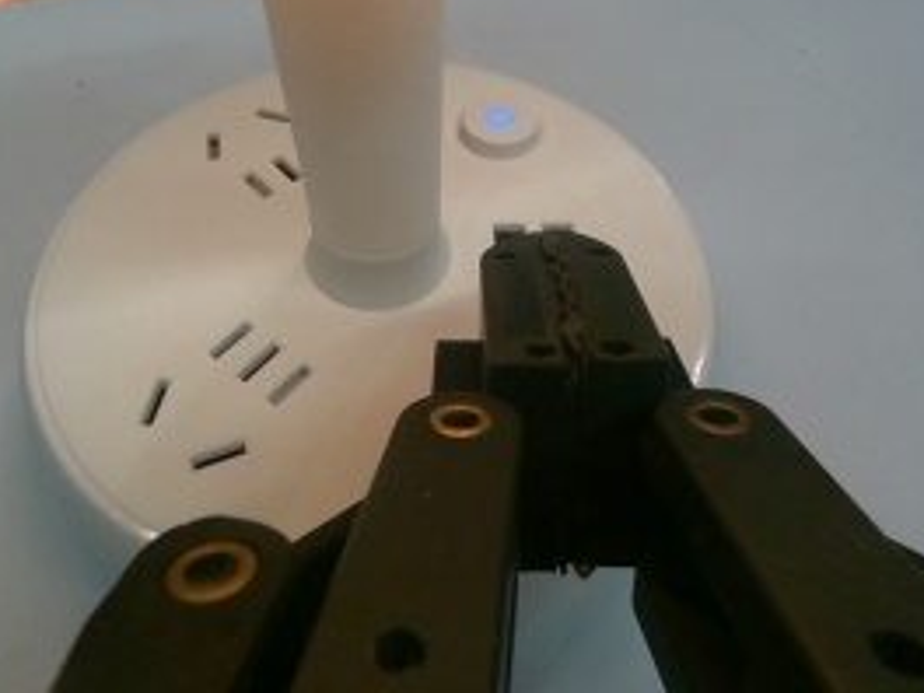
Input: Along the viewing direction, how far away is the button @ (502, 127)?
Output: Approximately 14.9 centimetres.
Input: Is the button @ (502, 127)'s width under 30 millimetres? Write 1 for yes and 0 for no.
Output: 1
